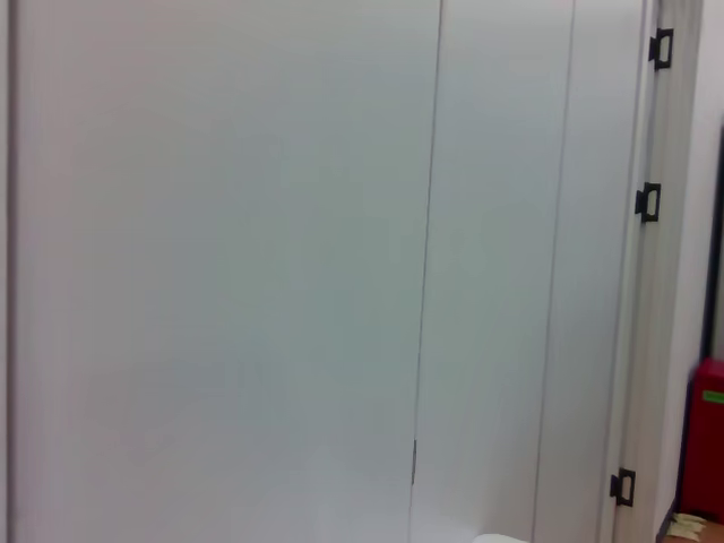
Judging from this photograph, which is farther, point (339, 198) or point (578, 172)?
point (578, 172)

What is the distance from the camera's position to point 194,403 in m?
0.39

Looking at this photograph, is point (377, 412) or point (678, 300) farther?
point (678, 300)

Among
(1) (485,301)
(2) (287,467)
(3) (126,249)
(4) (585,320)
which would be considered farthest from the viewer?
(4) (585,320)

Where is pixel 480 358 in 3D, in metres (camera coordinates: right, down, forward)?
(0.138, 0.092, 0.756)

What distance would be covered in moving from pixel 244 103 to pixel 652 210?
216.2 centimetres

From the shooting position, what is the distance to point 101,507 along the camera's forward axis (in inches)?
13.69

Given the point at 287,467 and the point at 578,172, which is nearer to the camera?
the point at 287,467

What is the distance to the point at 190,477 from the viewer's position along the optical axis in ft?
1.31

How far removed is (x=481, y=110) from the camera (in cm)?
68.4

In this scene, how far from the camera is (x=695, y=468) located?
2822 millimetres

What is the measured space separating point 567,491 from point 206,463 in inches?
35.76

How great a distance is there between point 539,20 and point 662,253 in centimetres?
170.4

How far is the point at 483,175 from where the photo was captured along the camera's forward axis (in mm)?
707

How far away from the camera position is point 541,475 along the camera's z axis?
3.319ft

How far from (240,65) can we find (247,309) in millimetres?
144

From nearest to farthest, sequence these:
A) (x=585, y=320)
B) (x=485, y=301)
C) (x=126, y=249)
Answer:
1. (x=126, y=249)
2. (x=485, y=301)
3. (x=585, y=320)

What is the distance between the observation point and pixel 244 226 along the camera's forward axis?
41.3 cm

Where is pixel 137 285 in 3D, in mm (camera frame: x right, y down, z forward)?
(-110, 6, 351)

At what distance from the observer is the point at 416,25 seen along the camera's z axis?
0.56 metres

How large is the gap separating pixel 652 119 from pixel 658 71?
0.15 meters

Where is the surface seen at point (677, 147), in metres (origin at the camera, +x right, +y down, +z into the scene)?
(1.039, -0.410, 2.244)

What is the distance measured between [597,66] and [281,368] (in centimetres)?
80.0
